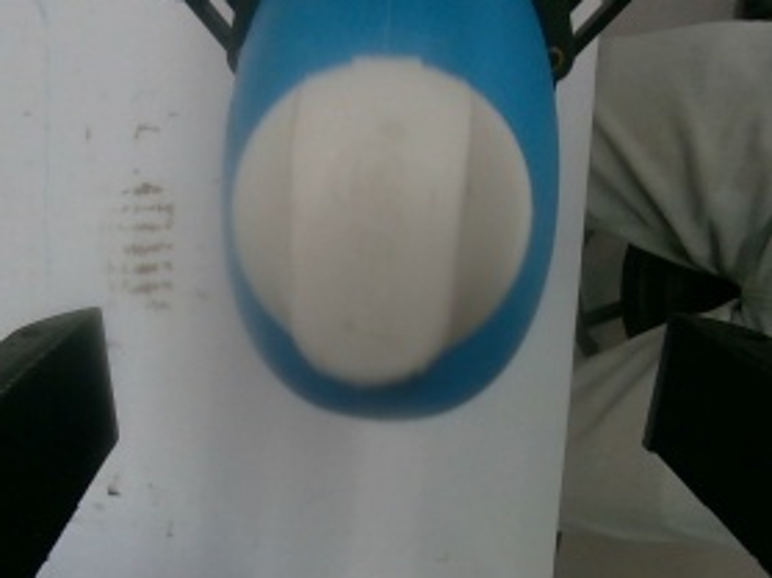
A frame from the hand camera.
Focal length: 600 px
- Before I do anything, I need to know how wide the white cap is.
(A) 7.1 cm (B) 3.4 cm (C) 0.8 cm (D) 1.6 cm
- B
- Camera-to-white cap range?
(A) 14.2 cm (B) 6.5 cm (C) 1.4 cm (D) 3.0 cm
- B
